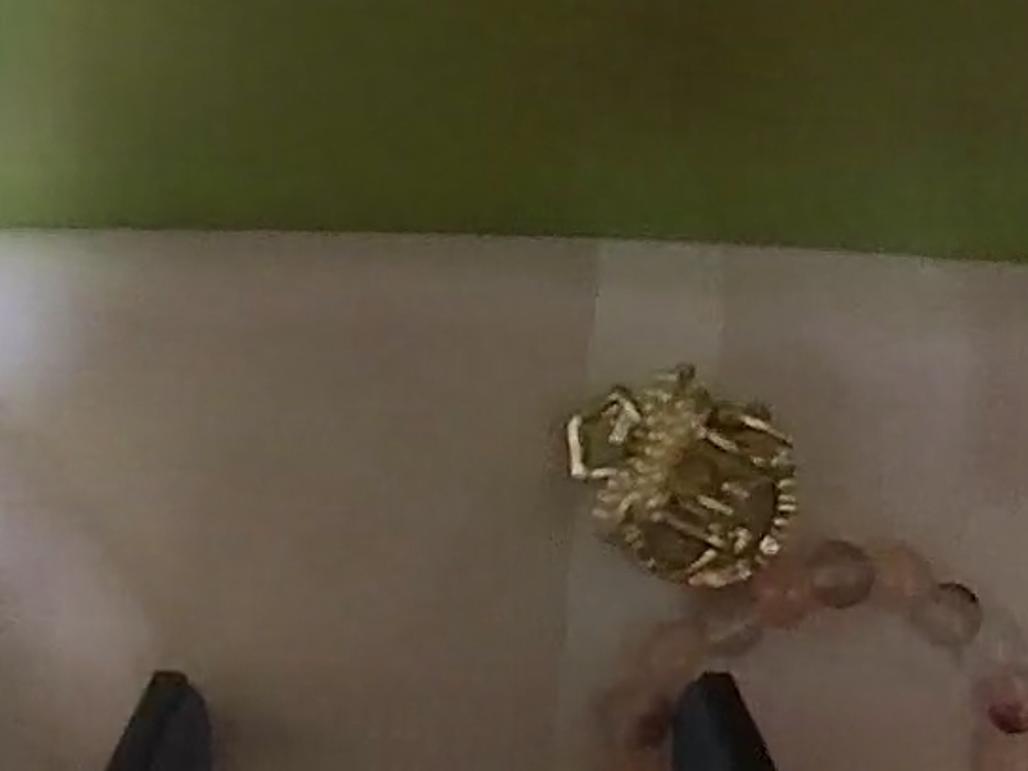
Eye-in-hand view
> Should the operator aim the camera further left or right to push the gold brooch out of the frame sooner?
Left.
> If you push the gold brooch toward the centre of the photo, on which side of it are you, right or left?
Right.
